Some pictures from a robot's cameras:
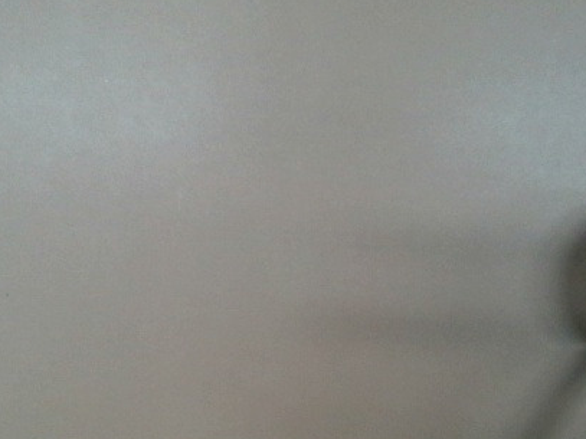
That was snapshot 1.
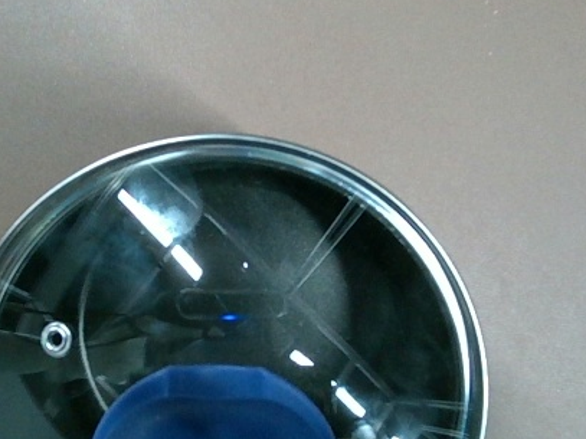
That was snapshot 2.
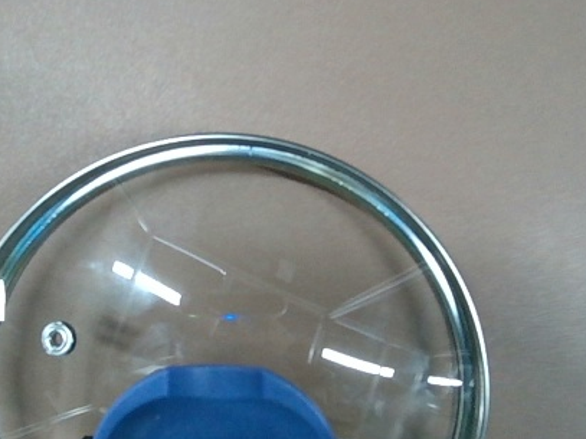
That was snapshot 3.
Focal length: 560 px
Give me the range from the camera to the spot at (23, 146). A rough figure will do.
Roughly 19 centimetres.

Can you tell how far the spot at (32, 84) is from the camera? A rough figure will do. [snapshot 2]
Roughly 25 centimetres.

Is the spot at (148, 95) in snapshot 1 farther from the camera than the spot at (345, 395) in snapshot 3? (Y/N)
Y.

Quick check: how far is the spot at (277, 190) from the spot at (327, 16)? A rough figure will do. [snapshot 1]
Roughly 18 centimetres.

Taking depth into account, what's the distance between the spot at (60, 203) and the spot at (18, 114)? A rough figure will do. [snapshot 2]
Roughly 9 centimetres.

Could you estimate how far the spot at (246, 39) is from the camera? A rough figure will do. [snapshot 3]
Roughly 19 centimetres.

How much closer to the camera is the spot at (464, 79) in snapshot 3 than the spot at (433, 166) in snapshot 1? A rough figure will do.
40 centimetres.

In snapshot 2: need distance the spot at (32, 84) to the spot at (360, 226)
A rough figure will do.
Roughly 16 centimetres.

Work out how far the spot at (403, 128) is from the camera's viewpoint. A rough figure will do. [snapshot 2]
Roughly 26 centimetres.

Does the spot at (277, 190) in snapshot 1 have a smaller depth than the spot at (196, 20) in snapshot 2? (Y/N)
N.

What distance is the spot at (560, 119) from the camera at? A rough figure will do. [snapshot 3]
Roughly 20 centimetres.

